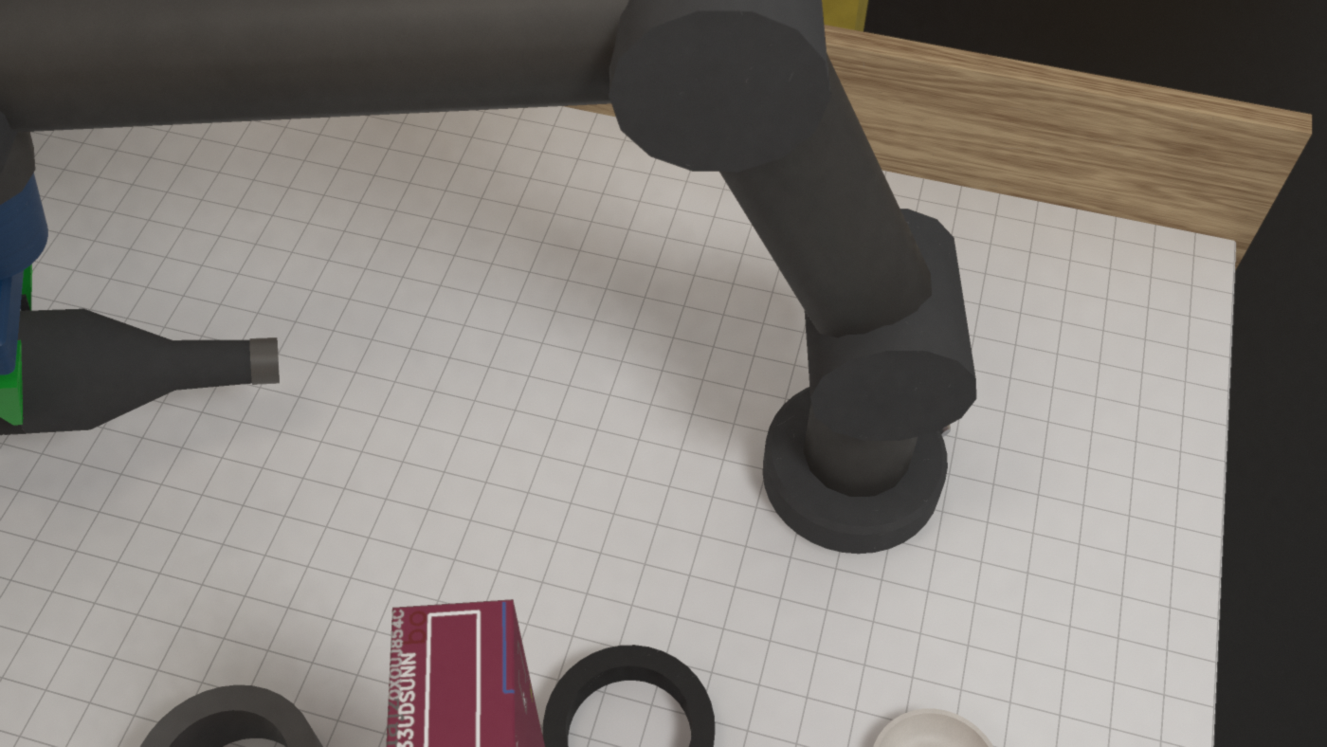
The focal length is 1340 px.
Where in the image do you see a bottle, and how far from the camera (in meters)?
(119,368), 0.815 meters

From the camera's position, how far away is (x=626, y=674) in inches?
32.93

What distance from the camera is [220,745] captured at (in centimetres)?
81.8

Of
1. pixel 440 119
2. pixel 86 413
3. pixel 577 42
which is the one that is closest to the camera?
pixel 577 42

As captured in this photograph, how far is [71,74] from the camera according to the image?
59.0 cm

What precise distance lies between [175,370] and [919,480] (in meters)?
0.483

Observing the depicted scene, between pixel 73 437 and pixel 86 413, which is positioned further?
pixel 73 437

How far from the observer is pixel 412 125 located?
3.677ft

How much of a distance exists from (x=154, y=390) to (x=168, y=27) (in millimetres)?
317

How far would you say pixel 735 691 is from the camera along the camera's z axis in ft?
2.759

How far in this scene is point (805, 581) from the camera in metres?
0.884

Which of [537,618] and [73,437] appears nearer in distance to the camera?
[537,618]

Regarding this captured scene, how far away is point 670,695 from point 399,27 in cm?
45.5

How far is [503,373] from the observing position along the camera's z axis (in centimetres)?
97.9

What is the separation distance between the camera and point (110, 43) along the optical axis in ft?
1.916

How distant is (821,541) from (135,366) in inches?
17.69

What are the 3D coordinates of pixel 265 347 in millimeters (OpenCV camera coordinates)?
(-254, -17, 854)

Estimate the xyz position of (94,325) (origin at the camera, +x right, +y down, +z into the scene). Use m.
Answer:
(-0.347, -0.029, 0.817)
